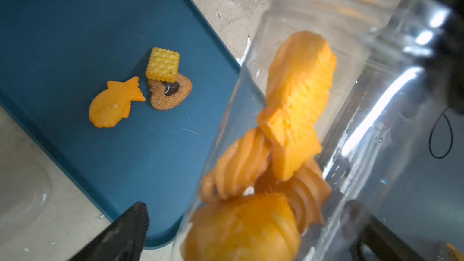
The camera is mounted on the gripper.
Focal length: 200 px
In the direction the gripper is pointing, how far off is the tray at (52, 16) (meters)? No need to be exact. I'd say 0.18 meters.
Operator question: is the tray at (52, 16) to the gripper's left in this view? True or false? true
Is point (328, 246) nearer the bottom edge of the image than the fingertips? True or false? True.
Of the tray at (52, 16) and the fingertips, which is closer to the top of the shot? The tray at (52, 16) is nearer the top of the shot than the fingertips.
